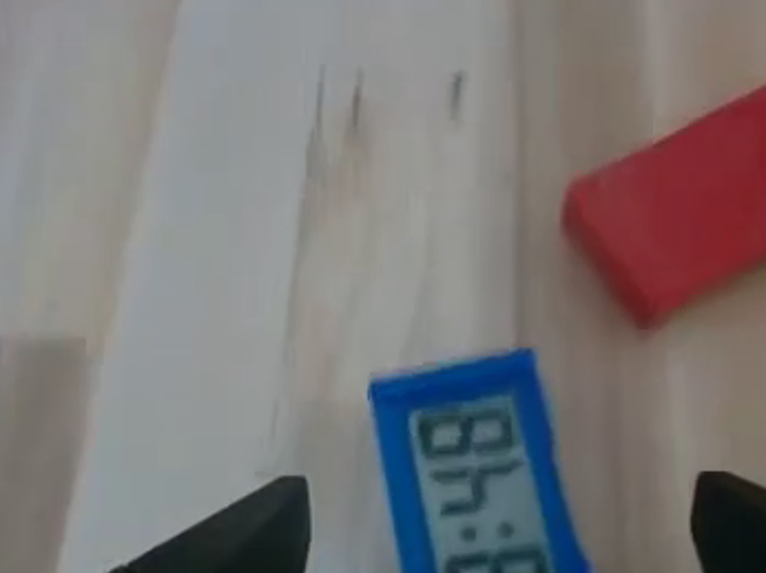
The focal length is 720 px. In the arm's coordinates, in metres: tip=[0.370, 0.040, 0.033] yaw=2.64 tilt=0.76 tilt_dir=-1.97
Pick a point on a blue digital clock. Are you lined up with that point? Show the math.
Blue digital clock: pixel (485, 521)
Spot straight below the gripper: (515, 542)
Offset right in the picture ≈ -0.005 m
Offset up in the picture ≈ 0.004 m
Picture right, in the arm's axes = (cos(yaw), sin(yaw)) = (cos(2.64), sin(2.64)) = (-0.877, 0.481)
Picture up, in the arm's axes = (-sin(yaw), cos(yaw)) = (-0.481, -0.877)
Move = offset right * picture right + offset up * picture up = -0.005 * (-0.877, 0.481) + 0.004 * (-0.481, -0.877) = (0.002, -0.006) m
New position = tip + move = (0.370, 0.040) + (0.002, -0.006) = (0.372, 0.034) m
Distance to move = sqrt(0.002^2 + (-0.006)^2) = 0.006 m
Lined up (within 0.02 m)? 0.006 < 0.02, so yes
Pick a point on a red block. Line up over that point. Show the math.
Red block: pixel (722, 193)
Spot straight below the gripper: (515, 542)
Offset right in the picture ≈ 0.049 m
Offset up in the picture ≈ 0.073 m
Picture right, in the arm's axes = (cos(yaw), sin(yaw)) = (cos(2.64), sin(2.64)) = (-0.877, 0.481)
Picture up, in the arm's axes = (-sin(yaw), cos(yaw)) = (-0.481, -0.877)
Move = offset right * picture right + offset up * picture up = 0.049 * (-0.877, 0.481) + 0.073 * (-0.481, -0.877) = (-0.078, -0.040) m
New position = tip + move = (0.370, 0.040) + (-0.078, -0.040) = (0.292, 0.000) m
Distance to move = sqrt((-0.078)^2 + (-0.040)^2) = 0.088 m
Lined up before moving (within 0.02 m)? 0.088 >= 0.02, so no
